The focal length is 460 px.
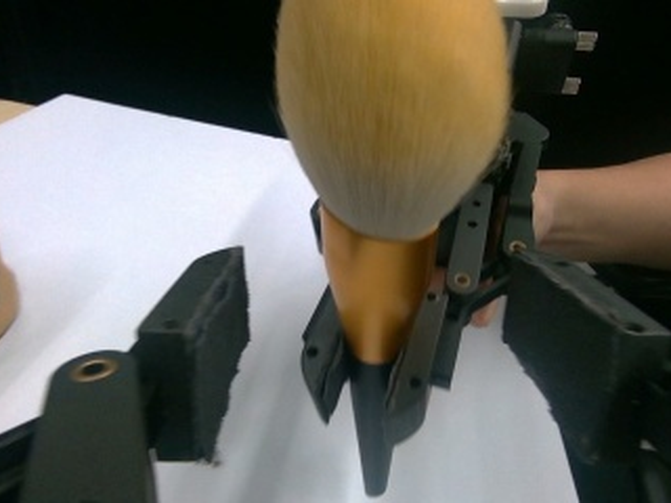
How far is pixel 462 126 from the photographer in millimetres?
76

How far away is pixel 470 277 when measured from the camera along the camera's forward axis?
0.447 feet

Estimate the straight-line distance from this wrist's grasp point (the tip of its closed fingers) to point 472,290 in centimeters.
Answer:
3.7

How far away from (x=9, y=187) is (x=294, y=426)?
306 millimetres

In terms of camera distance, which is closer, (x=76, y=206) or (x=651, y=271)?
(x=651, y=271)

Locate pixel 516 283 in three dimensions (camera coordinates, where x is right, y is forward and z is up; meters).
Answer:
(0.038, 0.096, -0.007)

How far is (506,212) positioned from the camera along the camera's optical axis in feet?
0.51

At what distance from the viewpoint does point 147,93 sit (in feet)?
2.62

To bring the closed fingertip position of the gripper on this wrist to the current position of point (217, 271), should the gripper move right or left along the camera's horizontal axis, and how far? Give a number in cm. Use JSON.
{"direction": "left", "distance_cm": 3.3}

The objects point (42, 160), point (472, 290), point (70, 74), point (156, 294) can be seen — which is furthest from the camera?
point (70, 74)

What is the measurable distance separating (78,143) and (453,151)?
1.476ft

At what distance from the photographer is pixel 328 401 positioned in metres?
0.13

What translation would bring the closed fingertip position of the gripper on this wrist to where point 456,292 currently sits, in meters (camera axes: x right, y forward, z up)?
(0.025, 0.020, -0.005)

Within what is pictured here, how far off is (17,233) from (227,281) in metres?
0.31

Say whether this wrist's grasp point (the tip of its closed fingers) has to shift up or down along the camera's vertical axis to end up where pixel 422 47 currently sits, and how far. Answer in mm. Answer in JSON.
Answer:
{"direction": "up", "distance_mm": 38}

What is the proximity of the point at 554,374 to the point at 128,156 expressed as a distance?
1.412 feet

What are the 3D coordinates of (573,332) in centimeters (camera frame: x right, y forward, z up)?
(4.1, 7.9, -1.4)

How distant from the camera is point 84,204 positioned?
35.8 centimetres

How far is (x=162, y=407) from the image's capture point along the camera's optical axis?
0.226 feet

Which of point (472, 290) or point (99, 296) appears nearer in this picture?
point (472, 290)

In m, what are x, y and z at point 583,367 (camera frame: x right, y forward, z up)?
(0.042, 0.076, -0.020)

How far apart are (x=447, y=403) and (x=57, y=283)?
252mm

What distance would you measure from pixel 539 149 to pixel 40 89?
1.24 meters

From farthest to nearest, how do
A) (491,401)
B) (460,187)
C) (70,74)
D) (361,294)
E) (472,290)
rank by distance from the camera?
(70,74), (491,401), (472,290), (361,294), (460,187)

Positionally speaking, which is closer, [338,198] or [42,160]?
[338,198]

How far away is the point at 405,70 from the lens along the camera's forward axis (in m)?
0.07

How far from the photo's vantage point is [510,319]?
98 millimetres
